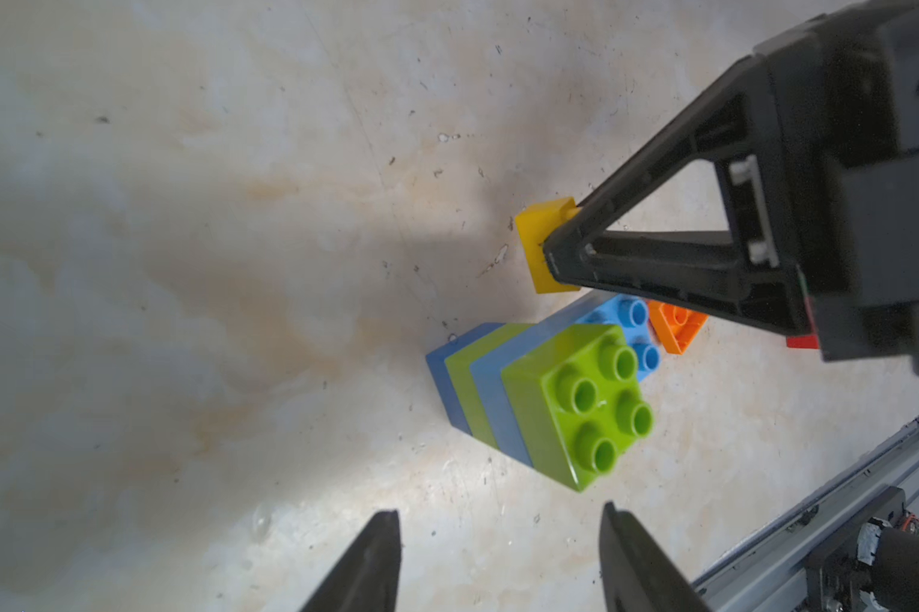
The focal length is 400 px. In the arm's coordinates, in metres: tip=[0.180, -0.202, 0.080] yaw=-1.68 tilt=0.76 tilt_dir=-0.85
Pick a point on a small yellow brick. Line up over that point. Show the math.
Small yellow brick: pixel (544, 253)
Spot straight below the gripper: (393, 448)
Offset right in the picture ≈ 0.041 m
Offset up in the picture ≈ 0.067 m
Picture right, in the arm's axes = (cos(yaw), sin(yaw)) = (cos(-1.68), sin(-1.68)) = (-0.109, -0.994)
Picture up, in the arm's axes = (-sin(yaw), cos(yaw)) = (0.994, -0.109)
Move = offset right · picture right + offset up · picture up = 0.041 · (-0.109, -0.994) + 0.067 · (0.994, -0.109) = (0.062, -0.048) m
Goal = tip + move = (0.180, -0.202) + (0.062, -0.048) = (0.242, -0.250) m
Distance to move = √(0.062² + (-0.048)²) = 0.078 m
Lined up before moving (within 0.02 m)? 0.078 ≥ 0.02, so no
